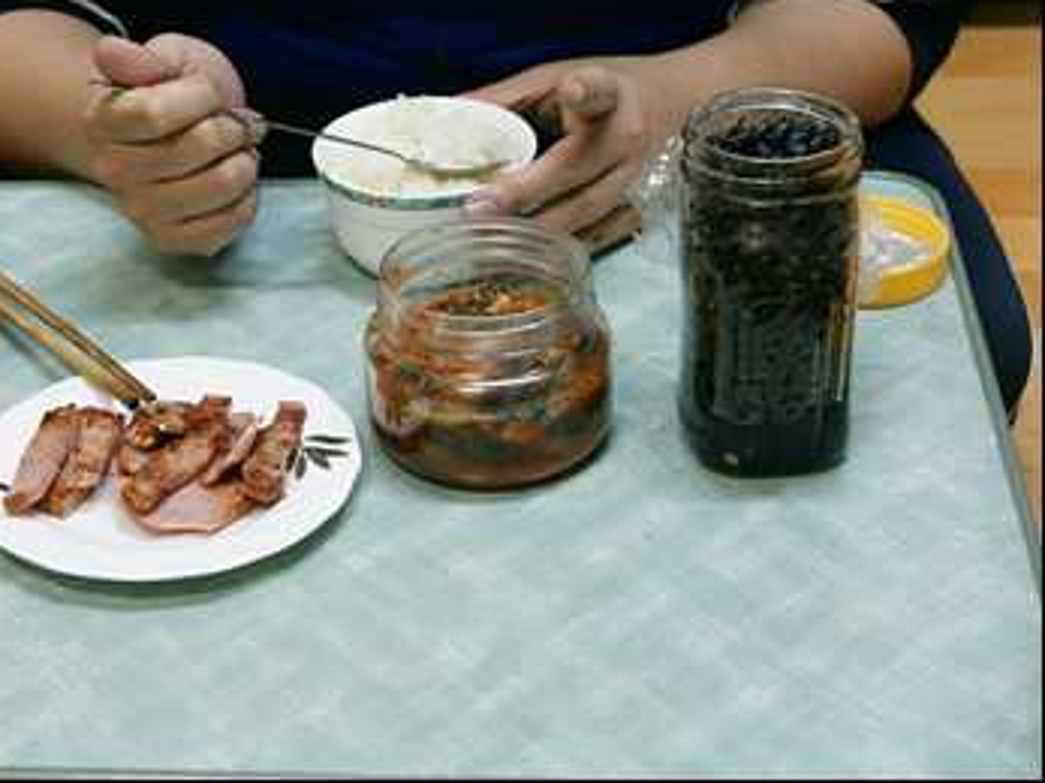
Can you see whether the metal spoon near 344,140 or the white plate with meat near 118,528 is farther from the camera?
metal spoon
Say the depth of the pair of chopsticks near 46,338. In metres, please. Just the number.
1.066
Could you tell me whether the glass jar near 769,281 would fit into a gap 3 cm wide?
no
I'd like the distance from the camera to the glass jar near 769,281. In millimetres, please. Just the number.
906
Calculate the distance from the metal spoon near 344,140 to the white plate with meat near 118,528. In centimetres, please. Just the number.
26.9
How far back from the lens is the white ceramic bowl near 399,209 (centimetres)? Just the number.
106.5
